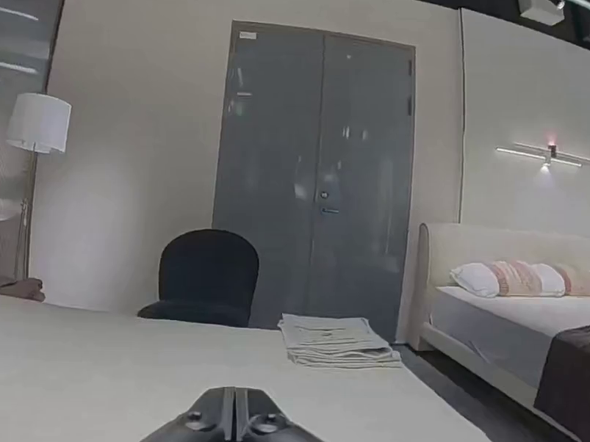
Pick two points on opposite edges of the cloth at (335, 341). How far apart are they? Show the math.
True size ≈ 29.0 cm
Edges: (284, 339), (388, 344)
Size in the image = √((388 − 284)² + (344 − 339)²) = 104 px
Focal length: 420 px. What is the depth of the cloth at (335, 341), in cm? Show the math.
Distance from the camera = focal length × true size ÷ size in the image = 420 × 29.0 ÷ 104 = 117.1 cm
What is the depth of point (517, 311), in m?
1.85
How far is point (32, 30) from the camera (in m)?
2.52
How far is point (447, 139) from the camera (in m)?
2.96
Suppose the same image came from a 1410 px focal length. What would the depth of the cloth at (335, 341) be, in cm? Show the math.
Distance from the camera = focal length × true size ÷ size in the image = 1410 × 29.0 ÷ 104 = 393.2 cm
